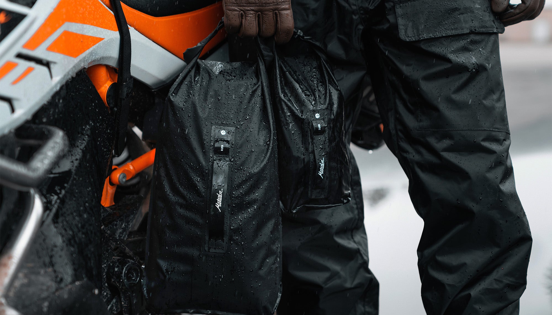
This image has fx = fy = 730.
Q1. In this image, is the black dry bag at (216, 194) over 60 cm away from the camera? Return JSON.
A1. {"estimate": true}

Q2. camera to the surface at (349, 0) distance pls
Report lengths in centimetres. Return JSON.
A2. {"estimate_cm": 120.9}

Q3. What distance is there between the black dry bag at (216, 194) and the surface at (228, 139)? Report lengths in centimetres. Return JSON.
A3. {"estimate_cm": 8.5}

